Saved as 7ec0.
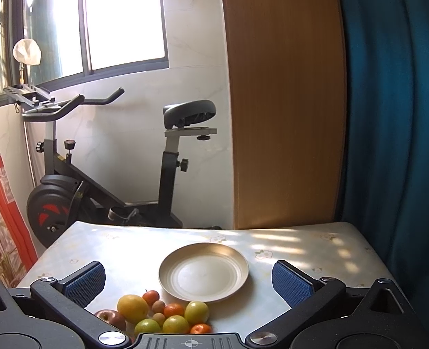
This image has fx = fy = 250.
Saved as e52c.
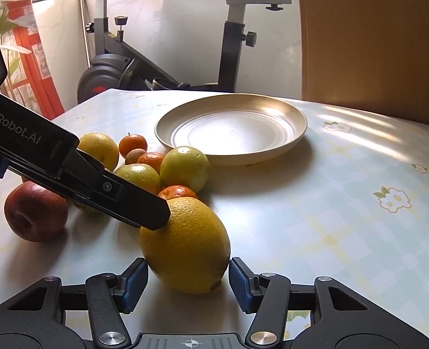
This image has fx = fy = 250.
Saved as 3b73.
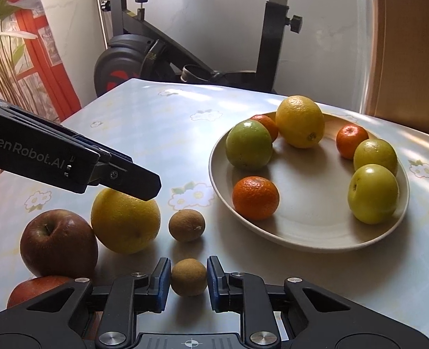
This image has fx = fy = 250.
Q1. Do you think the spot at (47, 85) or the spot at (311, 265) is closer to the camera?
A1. spot at (311, 265)

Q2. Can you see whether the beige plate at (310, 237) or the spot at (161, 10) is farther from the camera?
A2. spot at (161, 10)

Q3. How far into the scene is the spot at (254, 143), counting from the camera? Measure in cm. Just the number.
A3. 23.4

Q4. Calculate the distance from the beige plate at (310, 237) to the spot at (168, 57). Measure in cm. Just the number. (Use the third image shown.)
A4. 84.2

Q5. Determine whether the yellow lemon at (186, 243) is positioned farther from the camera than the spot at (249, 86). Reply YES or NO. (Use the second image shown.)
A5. NO.

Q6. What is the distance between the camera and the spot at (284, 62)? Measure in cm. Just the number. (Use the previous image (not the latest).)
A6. 100.0

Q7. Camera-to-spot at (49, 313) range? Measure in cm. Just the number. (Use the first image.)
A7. 6.0

